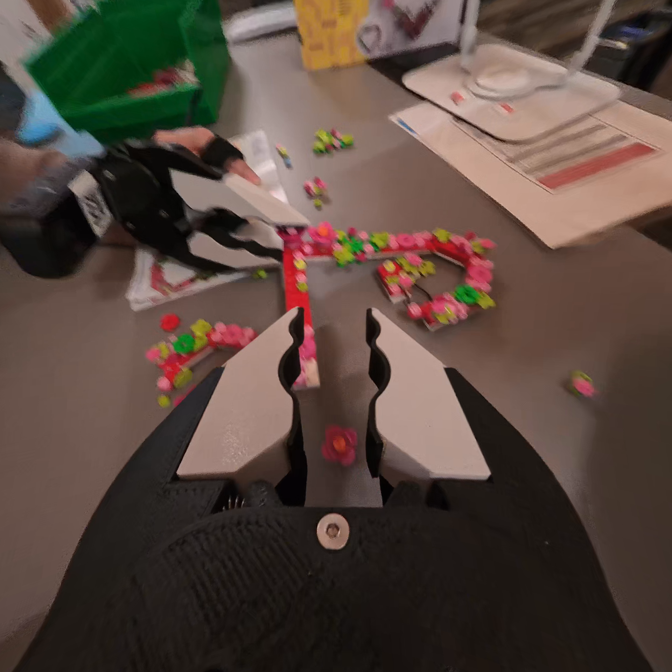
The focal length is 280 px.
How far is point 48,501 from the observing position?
0.624 feet

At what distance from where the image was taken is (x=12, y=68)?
2219 millimetres

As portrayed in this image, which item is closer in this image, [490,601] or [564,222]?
[490,601]

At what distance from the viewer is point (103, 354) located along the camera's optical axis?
0.244 metres

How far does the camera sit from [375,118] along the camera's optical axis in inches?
14.70

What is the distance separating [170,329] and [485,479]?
0.839ft

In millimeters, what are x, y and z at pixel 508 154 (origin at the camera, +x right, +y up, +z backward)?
(185, 194, -301)

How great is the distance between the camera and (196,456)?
0.220 feet

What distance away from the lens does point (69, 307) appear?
276 mm

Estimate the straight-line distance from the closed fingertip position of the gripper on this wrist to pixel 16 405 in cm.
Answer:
27.9

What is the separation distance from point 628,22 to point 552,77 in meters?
1.851

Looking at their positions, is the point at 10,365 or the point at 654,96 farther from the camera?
the point at 654,96

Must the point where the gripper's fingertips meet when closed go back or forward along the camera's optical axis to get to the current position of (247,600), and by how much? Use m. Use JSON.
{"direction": "back", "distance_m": 0.111}

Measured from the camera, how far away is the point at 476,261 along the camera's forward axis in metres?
0.226

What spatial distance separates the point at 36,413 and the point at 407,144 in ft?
1.469

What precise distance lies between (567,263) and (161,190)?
1.063 ft

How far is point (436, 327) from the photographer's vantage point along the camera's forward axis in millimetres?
212

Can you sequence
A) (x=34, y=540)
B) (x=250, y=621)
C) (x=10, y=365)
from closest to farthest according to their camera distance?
(x=250, y=621) < (x=34, y=540) < (x=10, y=365)

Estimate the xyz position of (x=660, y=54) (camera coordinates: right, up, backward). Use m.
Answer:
(1.351, 1.169, -1.172)

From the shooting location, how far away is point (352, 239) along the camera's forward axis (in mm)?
241

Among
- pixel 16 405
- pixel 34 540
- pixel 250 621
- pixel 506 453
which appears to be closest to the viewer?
pixel 250 621

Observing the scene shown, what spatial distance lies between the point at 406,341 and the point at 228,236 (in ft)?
0.647

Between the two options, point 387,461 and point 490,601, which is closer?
point 490,601

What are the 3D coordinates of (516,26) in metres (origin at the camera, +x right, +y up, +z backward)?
(1.367, 2.347, -2.140)

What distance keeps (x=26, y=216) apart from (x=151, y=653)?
223 millimetres

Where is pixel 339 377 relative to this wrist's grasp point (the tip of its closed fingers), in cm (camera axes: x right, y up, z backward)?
(0.3, -4.4, -5.5)

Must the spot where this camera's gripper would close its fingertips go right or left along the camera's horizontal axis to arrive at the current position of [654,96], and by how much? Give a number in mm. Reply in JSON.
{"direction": "right", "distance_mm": 362}
